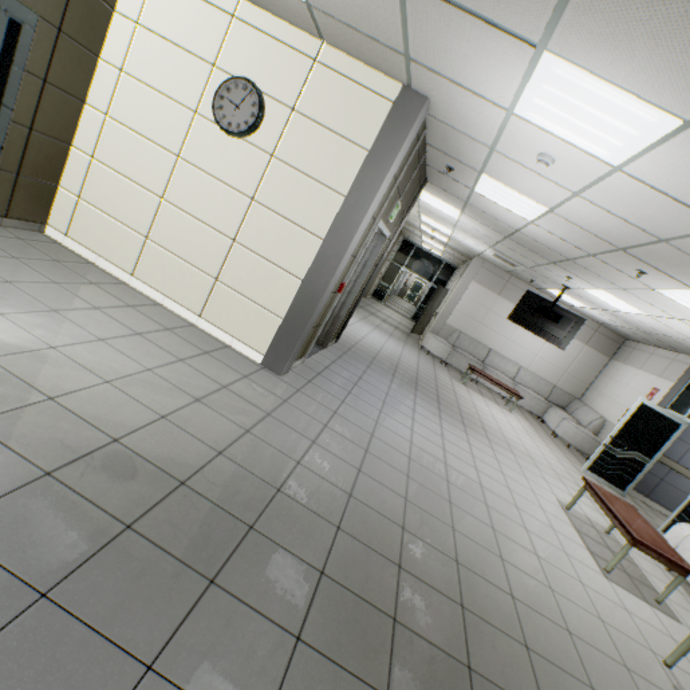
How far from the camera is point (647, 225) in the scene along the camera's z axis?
4453mm

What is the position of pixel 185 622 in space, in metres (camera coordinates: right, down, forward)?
(-0.69, 1.21, 1.76)

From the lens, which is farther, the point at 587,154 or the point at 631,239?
the point at 631,239

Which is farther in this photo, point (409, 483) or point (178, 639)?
point (409, 483)

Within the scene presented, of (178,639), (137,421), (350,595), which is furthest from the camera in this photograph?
(137,421)

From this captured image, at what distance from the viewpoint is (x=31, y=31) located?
13.8 feet

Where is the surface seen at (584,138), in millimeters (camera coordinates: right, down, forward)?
(1877, -1600, 3552)

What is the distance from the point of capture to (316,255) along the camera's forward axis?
4829mm

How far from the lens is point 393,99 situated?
4.53m

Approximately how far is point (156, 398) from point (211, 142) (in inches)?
123

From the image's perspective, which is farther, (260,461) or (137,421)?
(260,461)

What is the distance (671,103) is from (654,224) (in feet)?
6.64

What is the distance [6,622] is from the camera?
1426 millimetres

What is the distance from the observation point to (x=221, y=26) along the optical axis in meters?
4.74

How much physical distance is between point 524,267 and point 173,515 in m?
10.1

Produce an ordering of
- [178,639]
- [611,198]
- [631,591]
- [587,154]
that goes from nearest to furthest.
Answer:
[178,639] → [587,154] → [611,198] → [631,591]

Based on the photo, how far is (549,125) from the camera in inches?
144

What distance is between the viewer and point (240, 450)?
10.5 feet

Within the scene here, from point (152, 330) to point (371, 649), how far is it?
3.56 m

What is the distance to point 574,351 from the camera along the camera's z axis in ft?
43.7

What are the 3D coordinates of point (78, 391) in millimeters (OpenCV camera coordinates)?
(-1809, 327, 2841)

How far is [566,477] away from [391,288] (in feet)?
47.8

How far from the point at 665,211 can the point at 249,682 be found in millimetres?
4703
